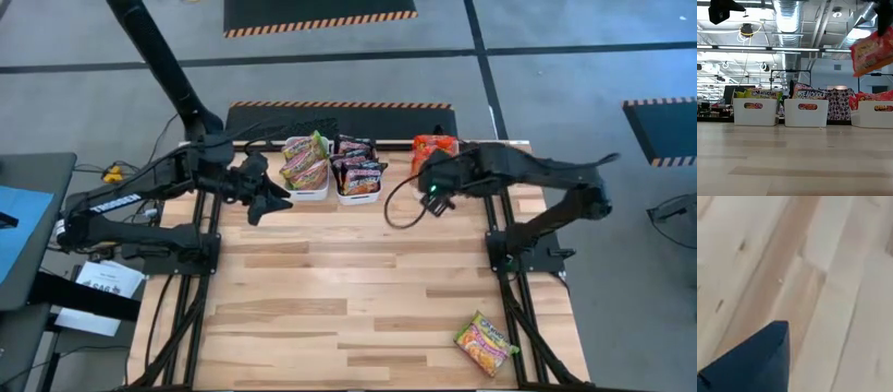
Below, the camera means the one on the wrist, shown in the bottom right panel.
Q1. Depth to point (799, 373), please.
[1] 44.8 cm
[2] 75.6 cm
A1. [1] 44.8 cm

Q2. How far is point (703, 364) from me, looking through this camera?
[1] 19.2 cm
[2] 41.0 cm
[3] 13.2 cm
[4] 28.1 cm
A2. [2] 41.0 cm

Q3. how far between point (857, 383) and point (818, 199)
[1] 67.3 cm
[2] 24.7 cm
[3] 40.8 cm
[4] 111.0 cm
A3. [2] 24.7 cm

